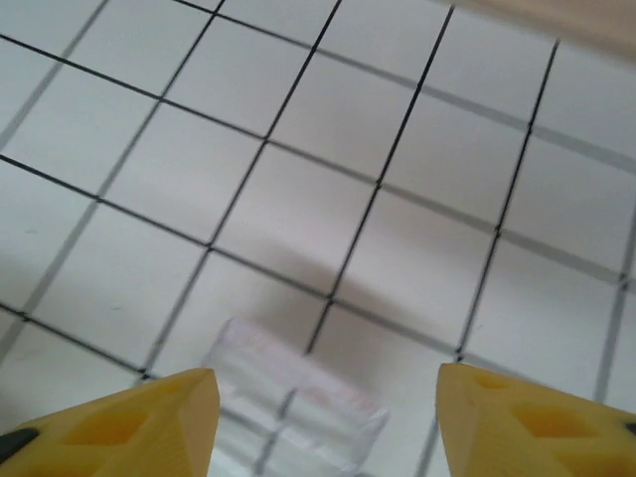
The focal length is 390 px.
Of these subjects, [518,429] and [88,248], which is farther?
[88,248]

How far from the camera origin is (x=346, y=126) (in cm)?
32.9

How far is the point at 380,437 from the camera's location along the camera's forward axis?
0.26 m

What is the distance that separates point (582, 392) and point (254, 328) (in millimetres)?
236

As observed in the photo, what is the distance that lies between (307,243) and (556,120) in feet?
0.78

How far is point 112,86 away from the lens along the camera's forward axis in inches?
13.30

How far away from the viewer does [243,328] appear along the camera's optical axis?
28.2cm

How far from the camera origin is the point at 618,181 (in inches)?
12.53

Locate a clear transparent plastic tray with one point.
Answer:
(298,397)

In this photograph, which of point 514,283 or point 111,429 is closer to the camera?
point 111,429

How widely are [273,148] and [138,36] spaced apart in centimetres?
17.0

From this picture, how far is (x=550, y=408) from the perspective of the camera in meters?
0.07

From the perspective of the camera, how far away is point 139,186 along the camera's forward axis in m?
0.31

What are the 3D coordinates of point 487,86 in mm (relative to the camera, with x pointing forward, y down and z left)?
(342, -137, -149)

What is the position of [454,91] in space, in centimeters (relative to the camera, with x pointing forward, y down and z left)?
(34.0, -13.1, -11.9)

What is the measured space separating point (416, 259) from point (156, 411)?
25.2cm

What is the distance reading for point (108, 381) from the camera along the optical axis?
27.1cm

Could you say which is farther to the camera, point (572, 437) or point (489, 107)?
point (489, 107)
